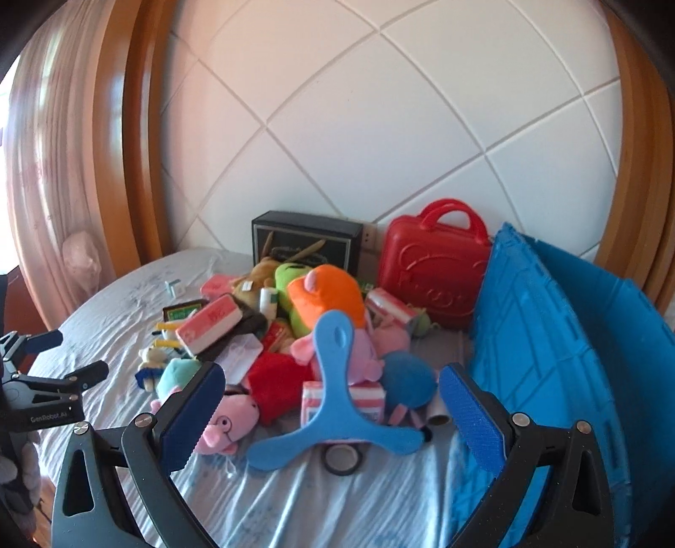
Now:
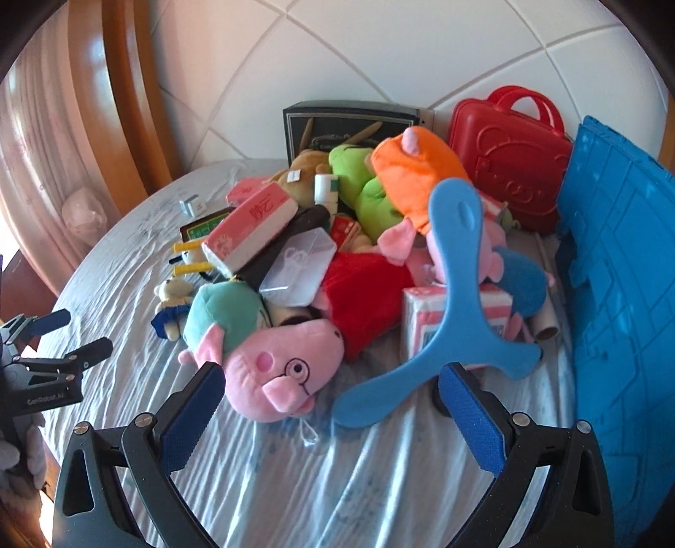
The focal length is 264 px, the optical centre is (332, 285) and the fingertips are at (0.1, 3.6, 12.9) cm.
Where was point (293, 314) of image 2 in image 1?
[229, 388]
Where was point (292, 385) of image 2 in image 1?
[219, 432]
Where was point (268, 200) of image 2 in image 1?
[221, 309]
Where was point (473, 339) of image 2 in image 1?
[347, 421]
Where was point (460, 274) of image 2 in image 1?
[333, 376]
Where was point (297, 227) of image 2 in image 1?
[241, 329]
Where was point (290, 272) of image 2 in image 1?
[231, 360]
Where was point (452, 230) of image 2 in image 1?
[328, 347]
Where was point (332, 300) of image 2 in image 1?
[251, 383]
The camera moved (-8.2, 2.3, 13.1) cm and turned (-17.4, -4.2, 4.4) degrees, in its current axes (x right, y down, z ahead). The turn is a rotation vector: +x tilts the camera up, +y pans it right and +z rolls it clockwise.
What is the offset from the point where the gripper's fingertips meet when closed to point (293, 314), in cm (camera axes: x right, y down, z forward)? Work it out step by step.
Same point in image 1: (229, 388)
Lens distortion: too large to triangulate
Estimated depth: about 27.0 cm
Right of the camera = (x - centre x) * depth / focal length = (293 - 332) * 27.0 / 264 = -4.0 cm
Down from the camera = (y - centre y) * depth / focal length = (314 - 285) * 27.0 / 264 = 3.0 cm
From the fingertips = (right, down, depth) - fingertips = (-4.0, 3.0, 27.0) - (0.1, 3.6, 12.9) = (-4.1, -0.6, 14.1) cm
Between the fingers? no
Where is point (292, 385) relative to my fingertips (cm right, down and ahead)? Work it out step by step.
Same point in image 1: (219, 432)
Lens distortion: too large to triangulate
Estimated depth: about 20.7 cm
Right of the camera: about -3.3 cm
Down from the camera: about 8.4 cm
From the fingertips = (right, down, depth) - fingertips = (-3.3, 8.4, 20.7) - (0.1, 3.6, 12.9) = (-3.4, 4.8, 7.8) cm
Between the fingers? no
